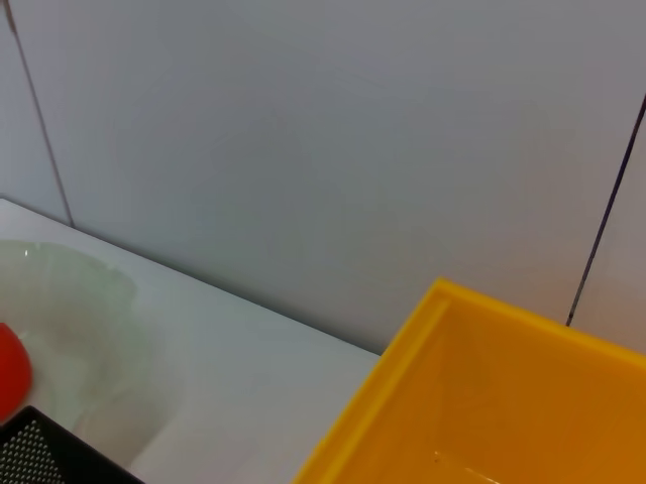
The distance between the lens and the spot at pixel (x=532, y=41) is 265 millimeters.
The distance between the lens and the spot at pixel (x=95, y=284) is 407 millimeters.
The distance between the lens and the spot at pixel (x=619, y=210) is 287 millimeters.
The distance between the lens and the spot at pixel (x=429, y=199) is 336 millimeters.
